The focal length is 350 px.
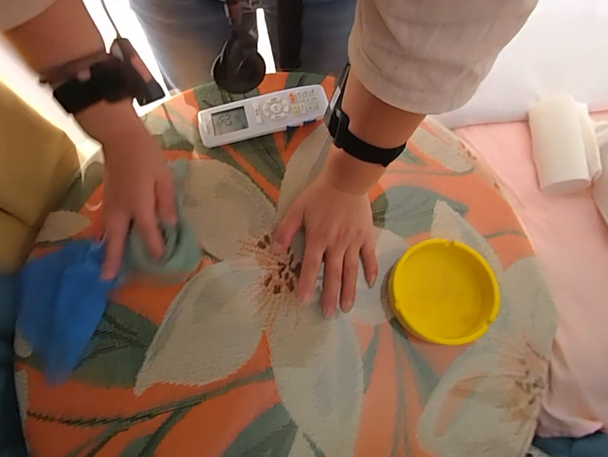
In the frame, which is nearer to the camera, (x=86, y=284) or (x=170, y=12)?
(x=86, y=284)

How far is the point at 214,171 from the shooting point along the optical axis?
0.428m

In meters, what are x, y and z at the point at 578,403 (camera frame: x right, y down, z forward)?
(0.295, 0.188, 0.373)

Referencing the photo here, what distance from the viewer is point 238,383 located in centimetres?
35.1

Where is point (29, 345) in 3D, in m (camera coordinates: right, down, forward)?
(-0.281, 0.119, 0.356)

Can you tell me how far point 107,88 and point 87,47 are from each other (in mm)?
42

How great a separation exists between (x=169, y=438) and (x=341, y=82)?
391 millimetres

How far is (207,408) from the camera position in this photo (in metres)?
0.343

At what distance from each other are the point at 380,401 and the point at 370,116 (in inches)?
10.72

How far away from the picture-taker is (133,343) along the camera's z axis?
1.188 ft

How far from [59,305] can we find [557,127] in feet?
2.108

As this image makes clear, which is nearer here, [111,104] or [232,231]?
[111,104]

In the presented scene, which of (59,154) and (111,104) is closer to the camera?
(111,104)

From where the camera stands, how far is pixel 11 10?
0.273 metres

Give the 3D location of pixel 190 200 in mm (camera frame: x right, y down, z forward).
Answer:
(-135, -33, 413)

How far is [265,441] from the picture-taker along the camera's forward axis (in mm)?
335

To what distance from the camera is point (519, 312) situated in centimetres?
37.3

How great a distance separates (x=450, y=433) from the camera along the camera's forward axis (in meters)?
0.338

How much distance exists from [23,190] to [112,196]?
111 mm

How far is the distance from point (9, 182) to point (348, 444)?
0.431 metres

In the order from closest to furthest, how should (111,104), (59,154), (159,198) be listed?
(111,104) < (159,198) < (59,154)

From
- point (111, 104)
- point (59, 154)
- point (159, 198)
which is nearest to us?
point (111, 104)

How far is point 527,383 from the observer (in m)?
0.355
